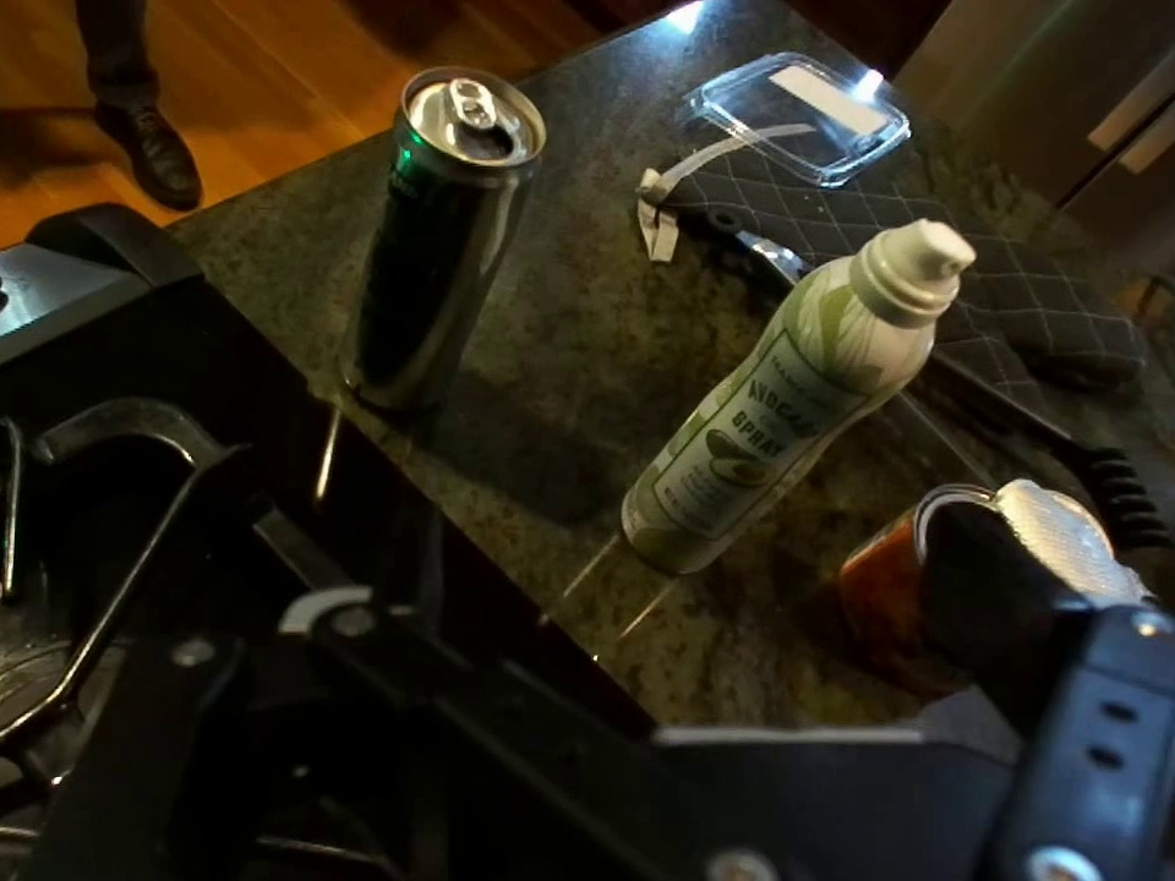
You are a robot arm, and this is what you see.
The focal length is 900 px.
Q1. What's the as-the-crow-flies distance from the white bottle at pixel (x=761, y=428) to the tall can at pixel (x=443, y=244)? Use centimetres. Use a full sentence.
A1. The distance of the white bottle at pixel (x=761, y=428) from the tall can at pixel (x=443, y=244) is about 14.2 centimetres.

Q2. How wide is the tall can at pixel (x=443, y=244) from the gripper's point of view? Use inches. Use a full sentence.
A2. The tall can at pixel (x=443, y=244) has a width of 2.1 inches.

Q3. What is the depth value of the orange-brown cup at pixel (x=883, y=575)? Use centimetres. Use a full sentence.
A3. In camera coordinates, the orange-brown cup at pixel (x=883, y=575) has a depth of 44.0 centimetres.

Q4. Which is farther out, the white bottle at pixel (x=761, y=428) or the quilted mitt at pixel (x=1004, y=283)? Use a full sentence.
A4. Ranking the white bottle at pixel (x=761, y=428) and the quilted mitt at pixel (x=1004, y=283) by depth, the farther comes out as the quilted mitt.

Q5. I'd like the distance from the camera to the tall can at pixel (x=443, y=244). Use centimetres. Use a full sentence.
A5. The z-distance from the camera to the tall can at pixel (x=443, y=244) is 34.4 centimetres.

